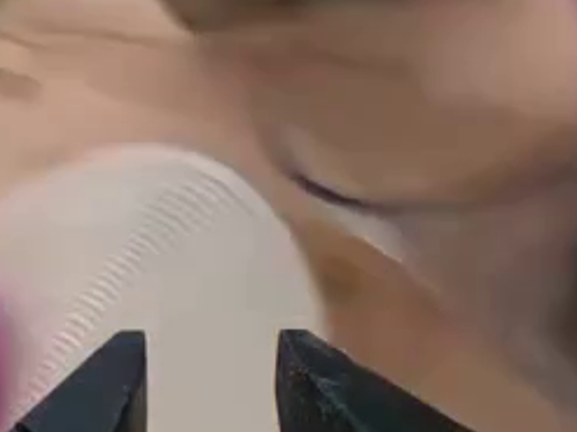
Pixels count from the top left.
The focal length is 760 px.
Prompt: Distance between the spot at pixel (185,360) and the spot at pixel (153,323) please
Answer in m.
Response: 0.033 metres

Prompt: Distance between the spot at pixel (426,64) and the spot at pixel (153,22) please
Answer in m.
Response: 0.228 metres

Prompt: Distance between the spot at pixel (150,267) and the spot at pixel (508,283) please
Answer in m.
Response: 0.180 metres

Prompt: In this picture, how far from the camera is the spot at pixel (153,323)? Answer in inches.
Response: 14.6 inches

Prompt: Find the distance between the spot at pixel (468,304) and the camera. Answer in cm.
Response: 29.8 centimetres

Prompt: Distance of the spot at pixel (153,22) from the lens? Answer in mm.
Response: 527 millimetres

